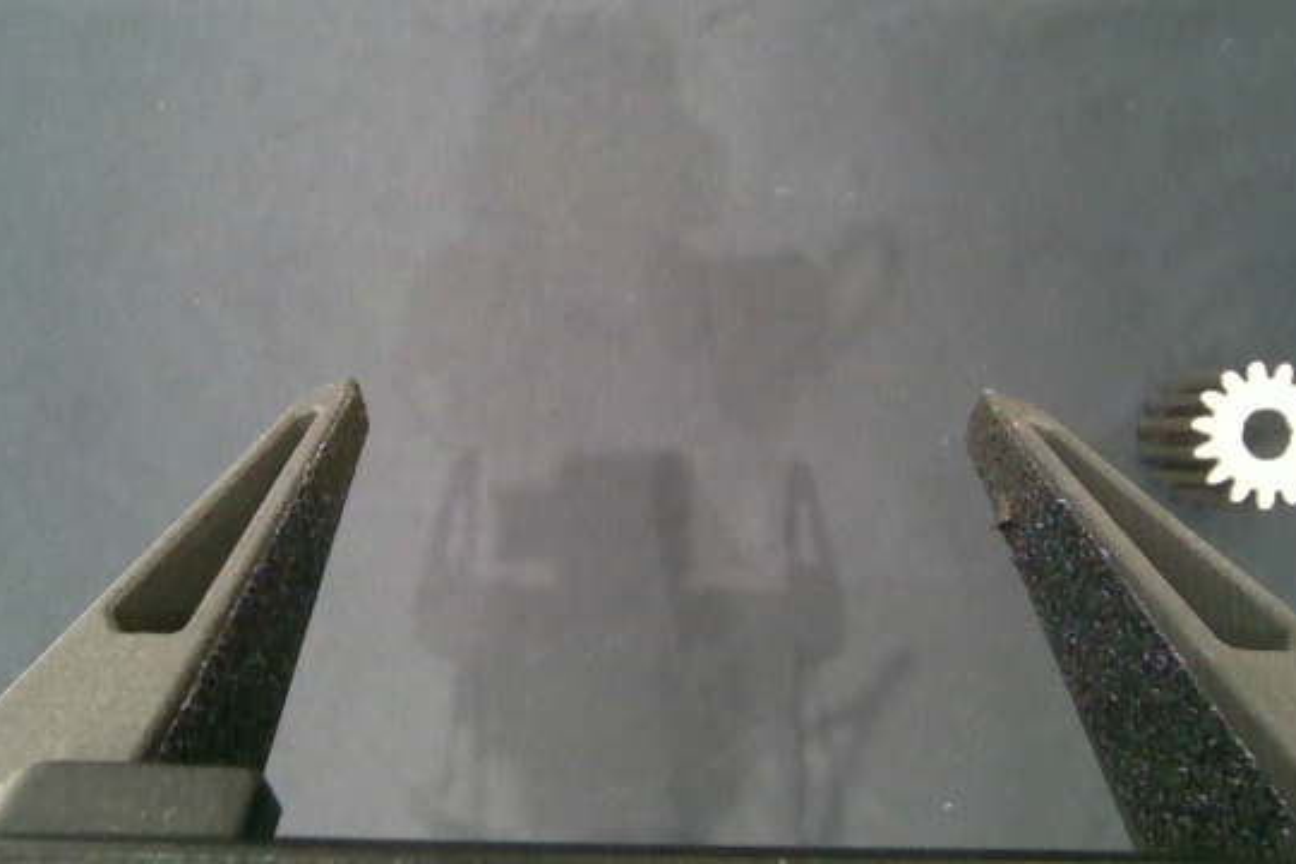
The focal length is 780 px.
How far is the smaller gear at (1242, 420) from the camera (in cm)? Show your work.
Physical size ≈ 3.7 cm
Endpoints: (1242, 375), (1242, 502)
Size in the image = 502 - 375 = 127 px
Distance from the camera = focal length · physical size / size in the image = 780 · 3.7 / 127 = 22.7 cm
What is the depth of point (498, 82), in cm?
25.3
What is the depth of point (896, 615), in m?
0.249
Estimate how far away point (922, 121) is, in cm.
25.2
